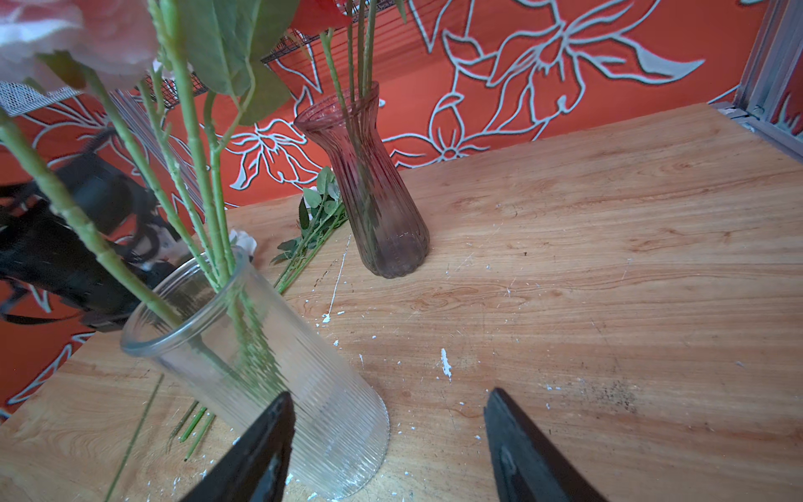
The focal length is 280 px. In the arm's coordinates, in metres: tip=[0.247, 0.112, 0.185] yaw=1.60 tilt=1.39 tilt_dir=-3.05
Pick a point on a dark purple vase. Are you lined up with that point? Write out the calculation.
Dark purple vase: at (373, 195)
Where the gripper would land if it went straight down: below the image
Error right in the image ≈ -0.040 m
Error up in the image ≈ 0.251 m
Image right, in the arm's axes = (cos(yaw), sin(yaw)) = (cos(1.60), sin(1.60)) = (-0.029, 1.000)
Image up, in the arm's axes = (-sin(yaw), cos(yaw)) = (-1.000, -0.029)
Move = error right × image right + error up × image up = -0.040 × (-0.029, 1.000) + 0.251 × (-1.000, -0.029) = (-0.250, -0.047) m
Goal = tip + move = (0.247, 0.112) + (-0.250, -0.047) = (-0.003, 0.065) m
Distance to move = √((-0.250)² + (-0.047)²) = 0.254 m
Lined up (within 0.02 m)? 0.254 ≥ 0.02, so no
